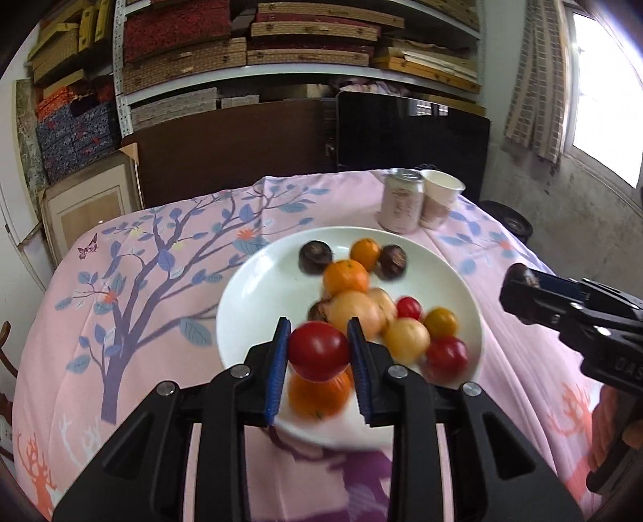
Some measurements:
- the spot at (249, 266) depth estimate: 26.3 centimeters
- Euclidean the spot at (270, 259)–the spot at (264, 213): 14.9 centimeters
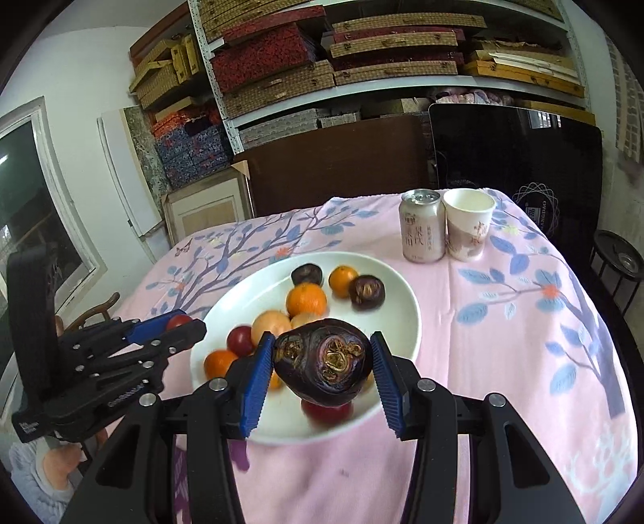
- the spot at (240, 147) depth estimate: 110.3 centimeters
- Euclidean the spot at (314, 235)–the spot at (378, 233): 11.9 centimeters
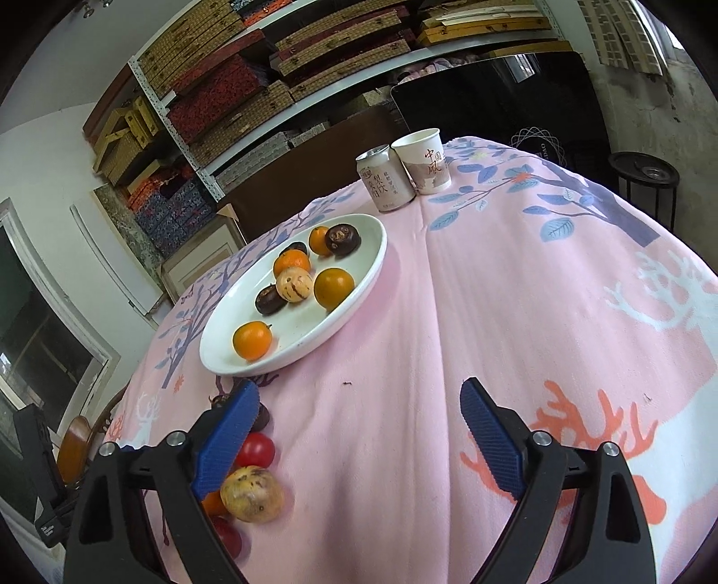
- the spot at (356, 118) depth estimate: 94.2 centimeters
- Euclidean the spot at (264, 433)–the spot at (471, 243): 24.6 centimeters
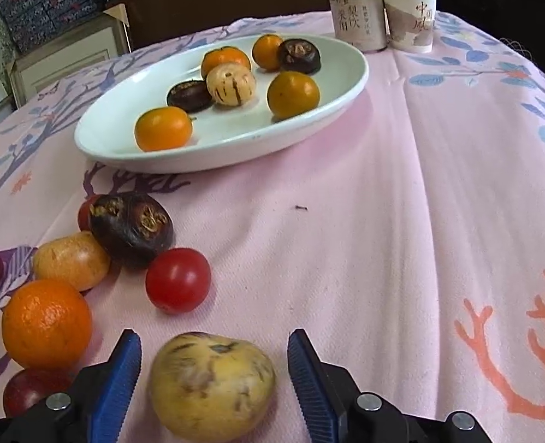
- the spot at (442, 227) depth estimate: 15.8 centimeters
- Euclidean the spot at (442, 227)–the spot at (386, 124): 10.5 centimeters
